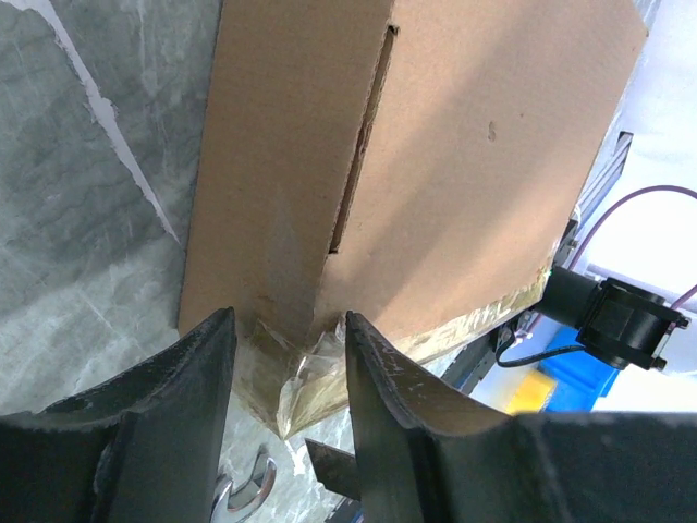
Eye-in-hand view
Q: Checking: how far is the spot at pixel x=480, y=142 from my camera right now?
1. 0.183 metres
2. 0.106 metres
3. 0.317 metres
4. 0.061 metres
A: 1.
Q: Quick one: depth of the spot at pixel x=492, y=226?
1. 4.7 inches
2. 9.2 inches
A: 2.
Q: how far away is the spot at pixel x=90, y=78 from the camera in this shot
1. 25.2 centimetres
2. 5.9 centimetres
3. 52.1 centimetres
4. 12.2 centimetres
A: 4.
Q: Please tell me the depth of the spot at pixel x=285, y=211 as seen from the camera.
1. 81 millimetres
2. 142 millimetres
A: 2.
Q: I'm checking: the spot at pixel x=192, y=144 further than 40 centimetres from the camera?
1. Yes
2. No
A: 2.
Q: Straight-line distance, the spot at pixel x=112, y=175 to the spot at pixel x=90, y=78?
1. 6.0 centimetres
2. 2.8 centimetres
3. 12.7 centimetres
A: 2.
